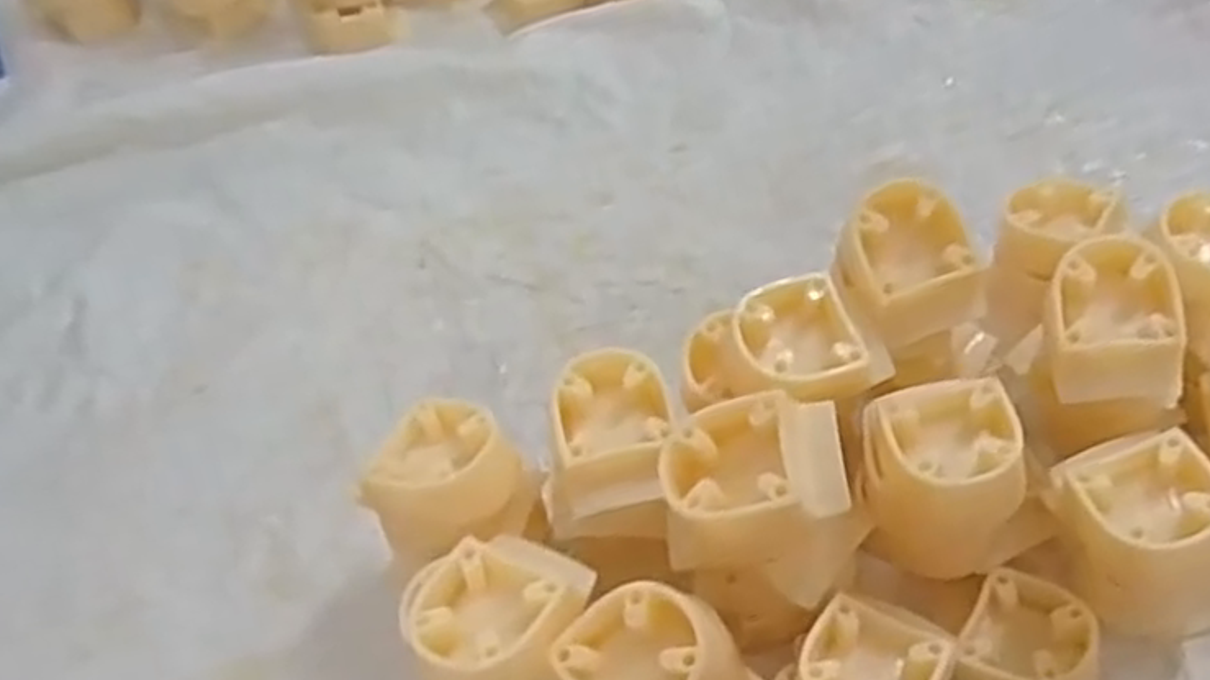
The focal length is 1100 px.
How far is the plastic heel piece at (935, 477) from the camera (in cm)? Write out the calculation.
Endpoints: (945, 381), (945, 579)
Physical size ≈ 7.1 cm
Size in pixels = 579 − 381 = 198 px
Distance = focal length × physical size ÷ size in pixels = 1100 × 7.1 ÷ 198 = 39.4 cm
